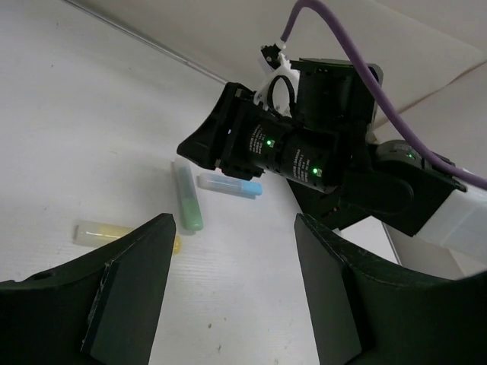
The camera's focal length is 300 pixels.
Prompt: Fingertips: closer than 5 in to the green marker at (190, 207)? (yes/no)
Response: No

